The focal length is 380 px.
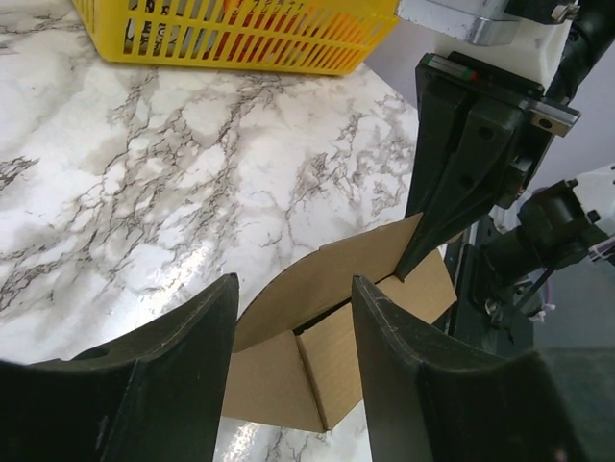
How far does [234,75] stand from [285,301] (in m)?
0.40

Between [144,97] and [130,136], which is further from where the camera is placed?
[144,97]

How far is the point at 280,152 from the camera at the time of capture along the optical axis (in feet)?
1.44

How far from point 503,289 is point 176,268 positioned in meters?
0.43

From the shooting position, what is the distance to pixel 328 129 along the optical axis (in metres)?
0.52

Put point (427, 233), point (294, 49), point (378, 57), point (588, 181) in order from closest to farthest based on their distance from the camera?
point (427, 233) → point (588, 181) → point (294, 49) → point (378, 57)

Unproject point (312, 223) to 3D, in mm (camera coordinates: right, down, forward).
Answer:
(3, -13, 407)

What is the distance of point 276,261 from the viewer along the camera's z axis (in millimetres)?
357

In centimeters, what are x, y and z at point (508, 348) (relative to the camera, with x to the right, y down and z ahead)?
(24.7, 14.0, 46.4)

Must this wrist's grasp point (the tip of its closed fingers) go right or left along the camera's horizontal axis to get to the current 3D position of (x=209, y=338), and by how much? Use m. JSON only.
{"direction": "left", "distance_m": 0.021}

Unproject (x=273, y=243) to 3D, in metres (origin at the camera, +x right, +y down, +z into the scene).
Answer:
(-0.036, 0.008, 0.366)

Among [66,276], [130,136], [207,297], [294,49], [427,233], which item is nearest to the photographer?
[207,297]

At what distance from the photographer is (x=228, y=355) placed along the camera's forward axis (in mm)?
125

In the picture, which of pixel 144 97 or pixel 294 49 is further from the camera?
pixel 294 49

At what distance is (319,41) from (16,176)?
37.8 cm

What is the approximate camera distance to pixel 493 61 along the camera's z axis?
17.8cm

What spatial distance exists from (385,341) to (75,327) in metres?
0.24

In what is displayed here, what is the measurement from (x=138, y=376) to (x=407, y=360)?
0.05 m

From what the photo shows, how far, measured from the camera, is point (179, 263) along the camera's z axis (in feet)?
1.00

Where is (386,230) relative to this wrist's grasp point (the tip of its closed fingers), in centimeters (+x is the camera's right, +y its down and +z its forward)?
(4.6, -2.1, 4.8)

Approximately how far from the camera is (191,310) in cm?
10.4

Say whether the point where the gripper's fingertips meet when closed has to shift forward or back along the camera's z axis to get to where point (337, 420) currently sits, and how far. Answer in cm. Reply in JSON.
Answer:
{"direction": "forward", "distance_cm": 2.9}

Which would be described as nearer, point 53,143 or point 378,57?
point 53,143

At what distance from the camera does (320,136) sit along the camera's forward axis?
497 millimetres

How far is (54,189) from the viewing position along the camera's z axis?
28.5 cm

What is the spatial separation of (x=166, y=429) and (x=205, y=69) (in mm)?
452

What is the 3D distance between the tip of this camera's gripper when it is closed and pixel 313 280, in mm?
17
